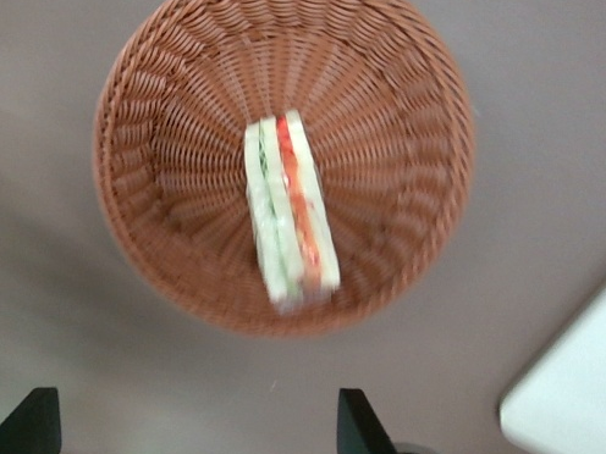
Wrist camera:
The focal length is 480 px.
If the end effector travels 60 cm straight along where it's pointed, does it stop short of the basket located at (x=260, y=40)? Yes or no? no
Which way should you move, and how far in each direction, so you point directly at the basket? Go 3.2 cm right and 17.5 cm up.
